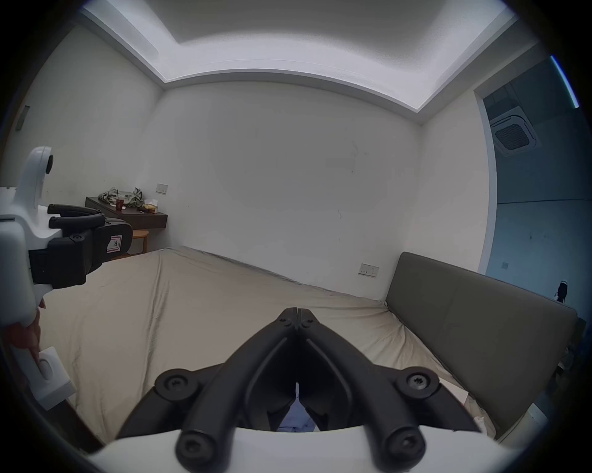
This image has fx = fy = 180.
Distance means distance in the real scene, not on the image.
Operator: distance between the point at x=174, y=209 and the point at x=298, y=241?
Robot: roughly 1291 millimetres
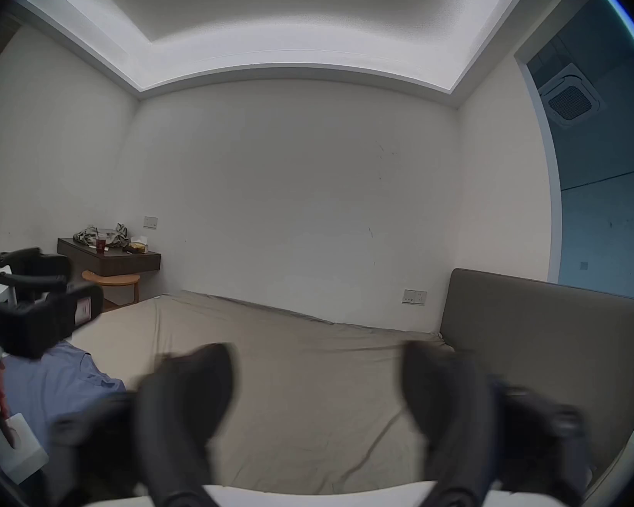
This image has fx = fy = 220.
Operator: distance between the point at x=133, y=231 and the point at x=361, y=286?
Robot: roughly 2044 millimetres
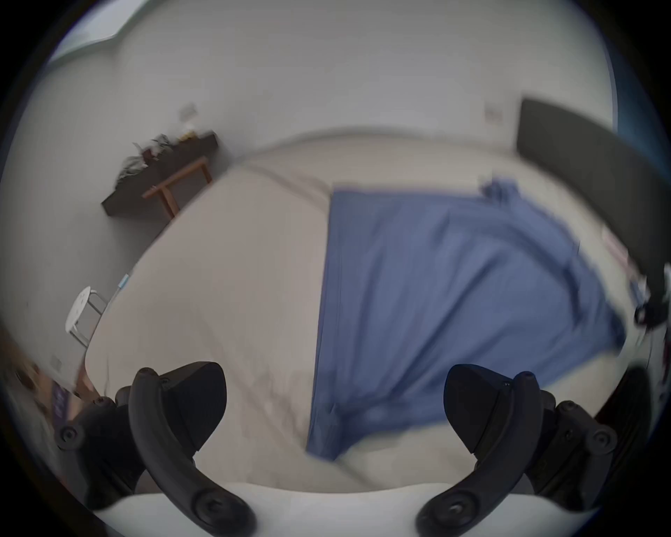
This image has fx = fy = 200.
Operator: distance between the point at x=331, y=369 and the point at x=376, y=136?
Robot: roughly 1292 millimetres
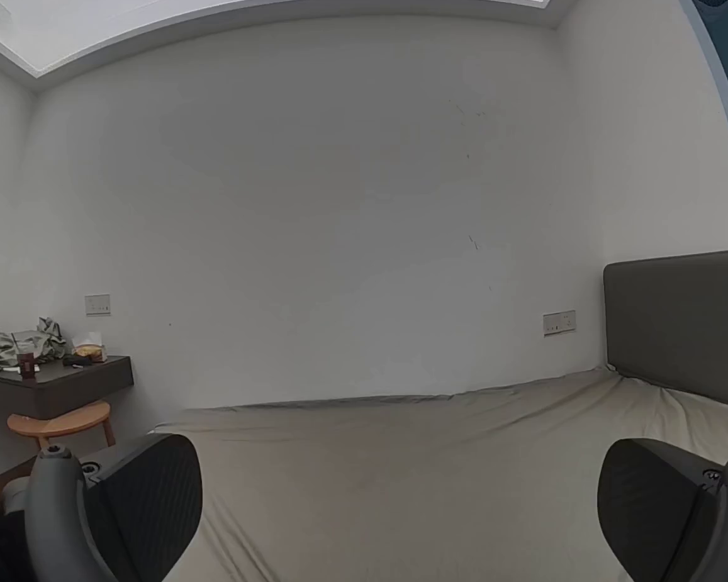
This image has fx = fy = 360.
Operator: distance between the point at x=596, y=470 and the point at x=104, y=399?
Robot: roughly 2040 millimetres
